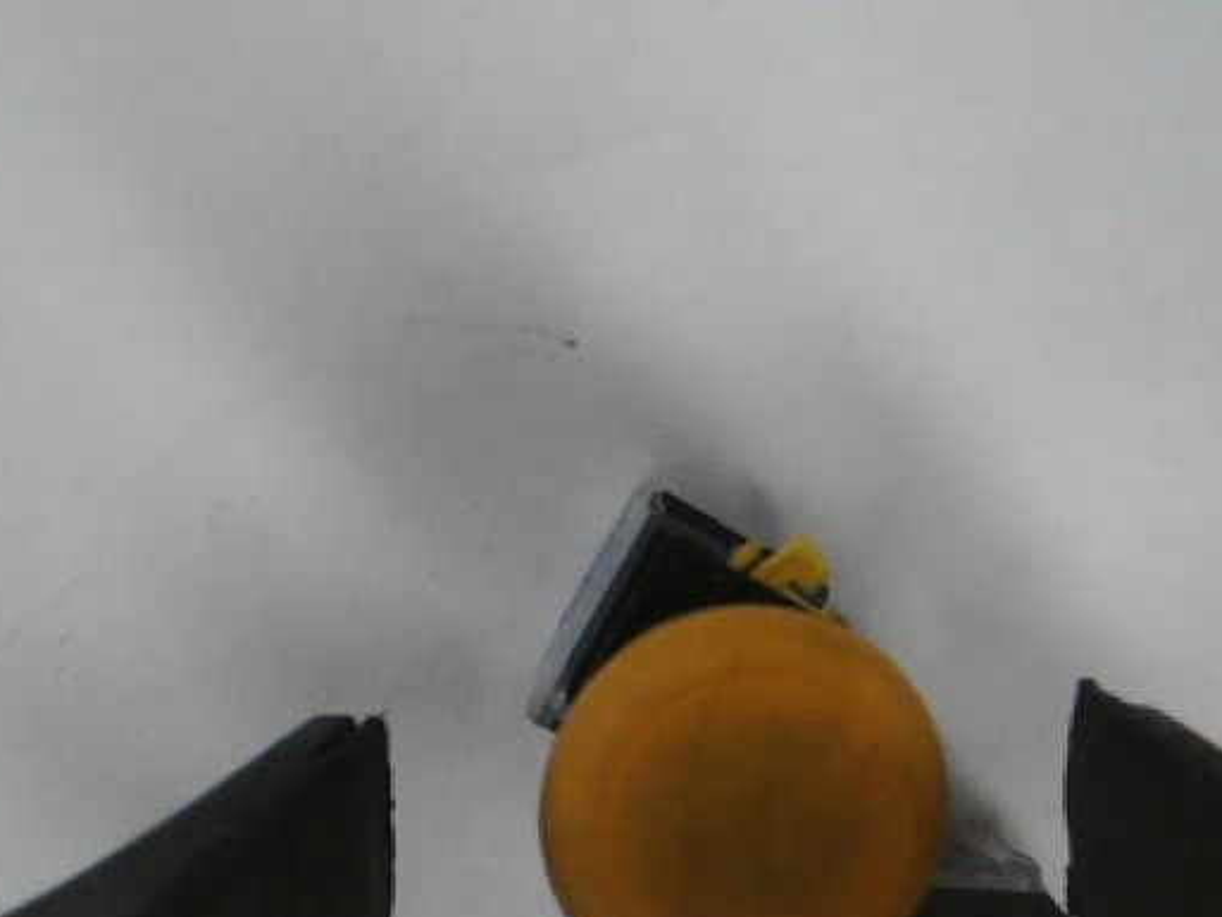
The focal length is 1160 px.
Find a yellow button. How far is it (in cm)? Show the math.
Location: (744, 799)
Endpoints: (541, 808), (944, 808)
Size in the image = 944 - 541 = 403 px
Physical size ≈ 3.8 cm
Depth = focal length · physical size / size in the image = 1160 · 3.8 / 403 = 10.9 cm
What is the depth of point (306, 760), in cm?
10.1
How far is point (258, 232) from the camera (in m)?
0.164
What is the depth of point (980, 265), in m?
0.180
